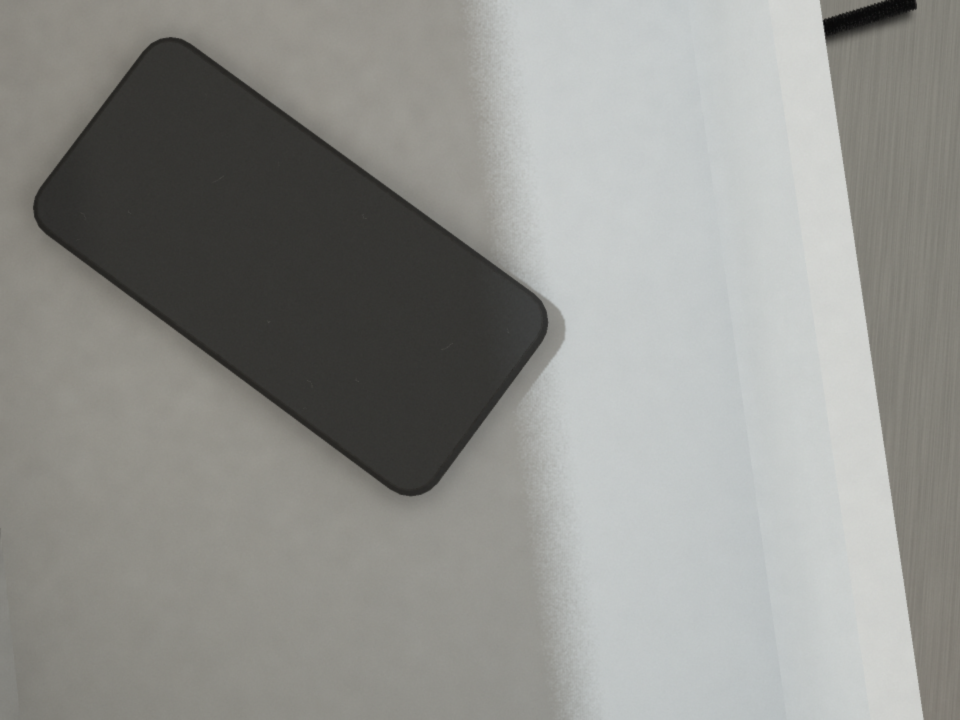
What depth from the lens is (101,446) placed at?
0.731 meters

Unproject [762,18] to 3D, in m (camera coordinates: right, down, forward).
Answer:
(0.065, -0.079, 0.532)

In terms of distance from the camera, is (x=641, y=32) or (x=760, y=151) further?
(x=641, y=32)

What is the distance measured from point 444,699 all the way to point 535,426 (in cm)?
9.0

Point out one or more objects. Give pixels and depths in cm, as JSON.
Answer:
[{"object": "phone", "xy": [291, 266], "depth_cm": 72.6}]

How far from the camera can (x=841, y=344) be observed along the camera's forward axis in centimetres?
50.8

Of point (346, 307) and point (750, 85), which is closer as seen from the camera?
point (750, 85)

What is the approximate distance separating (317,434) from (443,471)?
4.1cm

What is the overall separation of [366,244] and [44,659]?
0.165m

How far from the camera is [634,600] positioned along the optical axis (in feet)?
2.361

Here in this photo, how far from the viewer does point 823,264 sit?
0.509 metres

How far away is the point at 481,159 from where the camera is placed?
2.411 ft

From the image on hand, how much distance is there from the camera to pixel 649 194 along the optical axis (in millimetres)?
732

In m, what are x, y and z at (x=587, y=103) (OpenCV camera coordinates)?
(0.034, -0.082, 0.735)

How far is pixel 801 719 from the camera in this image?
2.180 feet

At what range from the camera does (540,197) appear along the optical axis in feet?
2.404

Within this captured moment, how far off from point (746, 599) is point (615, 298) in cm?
10.3
